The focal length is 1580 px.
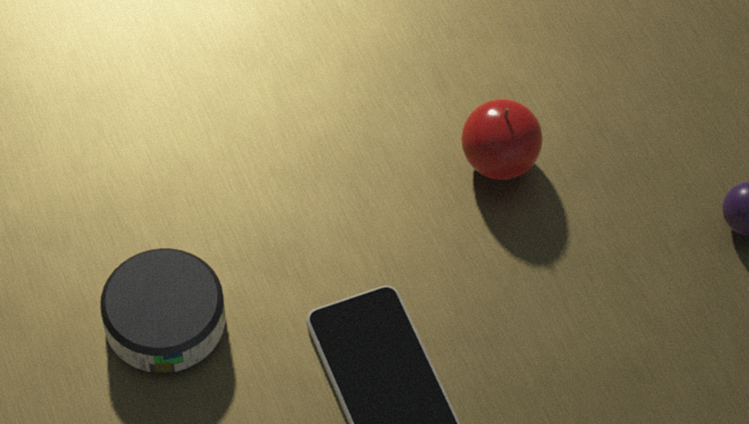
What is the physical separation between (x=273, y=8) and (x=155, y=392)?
35.0 centimetres

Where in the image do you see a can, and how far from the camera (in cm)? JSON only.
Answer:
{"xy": [162, 310], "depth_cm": 108.6}

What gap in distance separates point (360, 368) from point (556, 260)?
0.566ft

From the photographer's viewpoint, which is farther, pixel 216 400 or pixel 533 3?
pixel 533 3

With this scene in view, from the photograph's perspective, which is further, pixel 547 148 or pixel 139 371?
pixel 547 148

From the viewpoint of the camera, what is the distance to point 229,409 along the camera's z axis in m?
1.087

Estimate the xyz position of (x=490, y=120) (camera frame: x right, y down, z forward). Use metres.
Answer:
(0.085, -0.067, 1.158)

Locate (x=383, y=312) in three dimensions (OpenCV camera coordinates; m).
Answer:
(0.007, 0.071, 1.122)

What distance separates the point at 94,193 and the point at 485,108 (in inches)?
11.67

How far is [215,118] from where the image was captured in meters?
1.217

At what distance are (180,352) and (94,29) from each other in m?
0.316

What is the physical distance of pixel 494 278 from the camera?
114.9 cm

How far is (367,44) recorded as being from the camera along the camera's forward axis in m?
1.260

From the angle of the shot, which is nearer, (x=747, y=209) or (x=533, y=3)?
(x=747, y=209)

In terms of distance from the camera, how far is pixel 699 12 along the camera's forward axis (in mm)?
1290

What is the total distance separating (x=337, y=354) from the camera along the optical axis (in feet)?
3.618

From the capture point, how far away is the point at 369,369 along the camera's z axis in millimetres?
1097

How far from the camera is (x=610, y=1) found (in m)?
1.293
